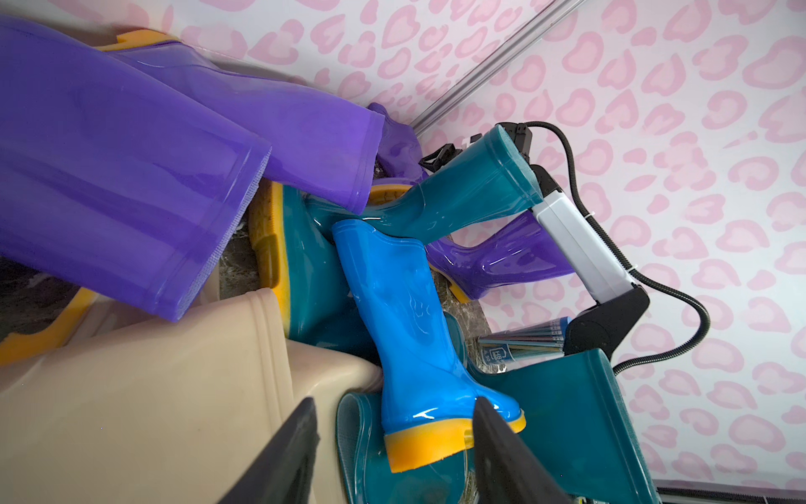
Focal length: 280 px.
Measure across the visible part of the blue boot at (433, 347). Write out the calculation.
Physical size ≈ 26.2 cm
Edge pixels: (407, 239), (459, 451)
Apparent size = sqrt((459 - 407)^2 + (451 - 239)^2) = 218 px
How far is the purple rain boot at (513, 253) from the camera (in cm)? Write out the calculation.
Physical size ≈ 21.3 cm
Edge pixels: (445, 276), (553, 240)
Apparent size = sqrt((553 - 445)^2 + (276 - 240)^2) = 114 px
Depth = focal length * physical size / apparent size = 280 * 21.3 / 114 = 52.3 cm
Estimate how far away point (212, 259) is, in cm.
21.5
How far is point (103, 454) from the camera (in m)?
0.145
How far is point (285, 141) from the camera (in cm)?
29.3
